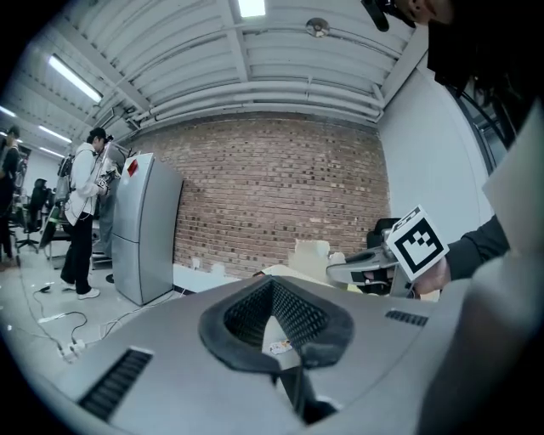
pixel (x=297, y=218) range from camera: 1.4 m
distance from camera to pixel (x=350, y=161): 1.4 m
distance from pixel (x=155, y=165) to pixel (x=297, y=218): 1.6 m
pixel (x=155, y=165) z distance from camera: 1.0 m
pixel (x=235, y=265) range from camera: 1.3 m
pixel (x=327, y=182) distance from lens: 1.4 m
